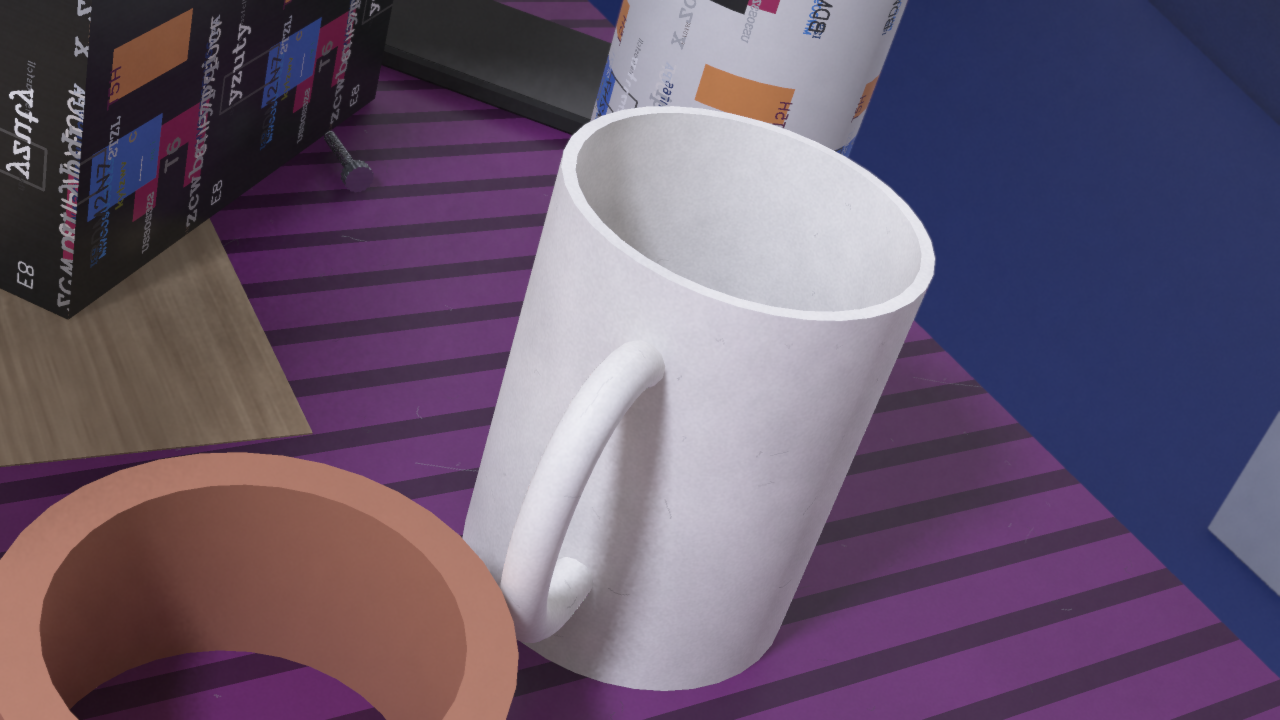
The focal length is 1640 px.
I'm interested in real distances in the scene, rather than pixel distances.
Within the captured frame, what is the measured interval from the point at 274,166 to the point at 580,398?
23.5cm

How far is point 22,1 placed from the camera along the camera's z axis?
15.12 inches

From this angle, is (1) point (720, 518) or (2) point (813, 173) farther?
(2) point (813, 173)

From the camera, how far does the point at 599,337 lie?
33.3 centimetres

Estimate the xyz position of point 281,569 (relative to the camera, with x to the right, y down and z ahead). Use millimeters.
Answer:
(-75, 44, 342)

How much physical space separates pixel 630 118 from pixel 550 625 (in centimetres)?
11.4

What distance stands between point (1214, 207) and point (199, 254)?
2616mm

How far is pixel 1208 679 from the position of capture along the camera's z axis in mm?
433

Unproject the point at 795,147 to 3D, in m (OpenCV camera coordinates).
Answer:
(0.036, -0.049, 0.383)

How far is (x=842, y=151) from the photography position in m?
0.512

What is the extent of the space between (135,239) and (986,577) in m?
0.248

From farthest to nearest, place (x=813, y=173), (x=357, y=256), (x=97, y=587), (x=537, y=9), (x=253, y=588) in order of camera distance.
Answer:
(x=537, y=9) > (x=357, y=256) > (x=813, y=173) > (x=253, y=588) > (x=97, y=587)

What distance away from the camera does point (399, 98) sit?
574 mm

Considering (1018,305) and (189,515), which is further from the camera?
(1018,305)

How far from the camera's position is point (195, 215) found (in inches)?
18.62

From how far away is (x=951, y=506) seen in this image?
465 millimetres

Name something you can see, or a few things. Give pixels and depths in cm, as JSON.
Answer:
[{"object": "bolt", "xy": [352, 169], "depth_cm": 51.1}]

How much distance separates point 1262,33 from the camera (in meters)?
3.281
